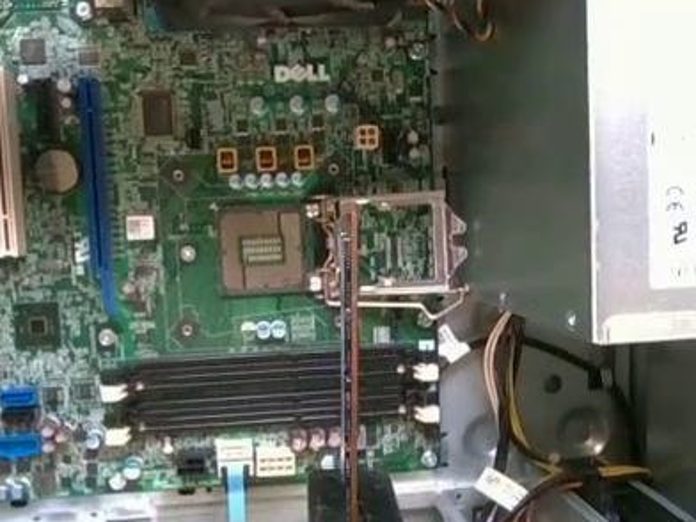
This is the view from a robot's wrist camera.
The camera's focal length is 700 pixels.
The processor socket located at (263, 245) is how far from the camera? [inches] Round it. Say it as you would aloud. thirteen inches
